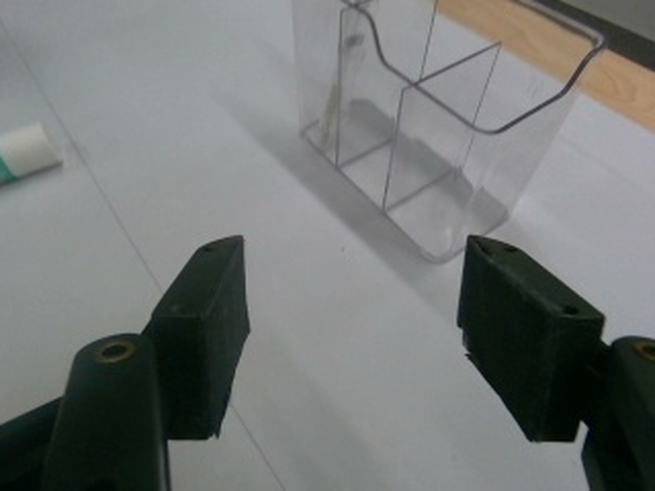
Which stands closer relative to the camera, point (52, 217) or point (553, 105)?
point (553, 105)

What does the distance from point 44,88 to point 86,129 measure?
62mm

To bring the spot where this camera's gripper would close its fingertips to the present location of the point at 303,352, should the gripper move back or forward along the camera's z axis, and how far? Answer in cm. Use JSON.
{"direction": "forward", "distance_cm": 8.6}

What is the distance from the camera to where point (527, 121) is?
0.531ft

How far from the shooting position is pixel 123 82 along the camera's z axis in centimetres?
31.4

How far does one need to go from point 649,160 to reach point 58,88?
1.285ft

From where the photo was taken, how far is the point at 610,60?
36.5 centimetres

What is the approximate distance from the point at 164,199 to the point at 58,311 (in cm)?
8.1

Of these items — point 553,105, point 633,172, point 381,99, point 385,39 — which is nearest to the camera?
point 553,105

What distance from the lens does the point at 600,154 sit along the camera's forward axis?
0.893 feet

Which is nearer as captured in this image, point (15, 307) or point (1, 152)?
point (15, 307)

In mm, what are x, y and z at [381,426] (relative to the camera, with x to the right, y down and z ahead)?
(22, 74, 182)

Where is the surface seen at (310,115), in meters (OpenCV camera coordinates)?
(-0.010, -0.075, 0.258)

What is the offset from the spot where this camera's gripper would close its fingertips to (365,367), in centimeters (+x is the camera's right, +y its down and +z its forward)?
(1.1, 4.5, 8.3)

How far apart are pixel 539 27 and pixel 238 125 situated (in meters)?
0.178

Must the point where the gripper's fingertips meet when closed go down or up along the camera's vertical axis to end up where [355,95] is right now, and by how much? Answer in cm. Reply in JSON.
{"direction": "up", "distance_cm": 7.8}

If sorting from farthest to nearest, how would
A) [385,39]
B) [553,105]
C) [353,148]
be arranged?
[353,148], [385,39], [553,105]

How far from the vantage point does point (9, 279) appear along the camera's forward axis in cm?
21.9

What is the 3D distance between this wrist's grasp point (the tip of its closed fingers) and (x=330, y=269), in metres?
0.111

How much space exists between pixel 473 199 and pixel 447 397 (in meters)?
0.084

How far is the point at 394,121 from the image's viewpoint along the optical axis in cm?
19.5

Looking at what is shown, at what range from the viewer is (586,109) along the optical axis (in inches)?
11.66

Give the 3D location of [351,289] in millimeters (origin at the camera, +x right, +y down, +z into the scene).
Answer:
(11, 21, 217)

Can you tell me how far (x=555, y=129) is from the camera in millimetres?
189

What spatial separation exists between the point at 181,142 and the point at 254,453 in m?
0.191

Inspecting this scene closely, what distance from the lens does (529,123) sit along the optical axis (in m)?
0.165

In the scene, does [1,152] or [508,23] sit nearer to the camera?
[508,23]
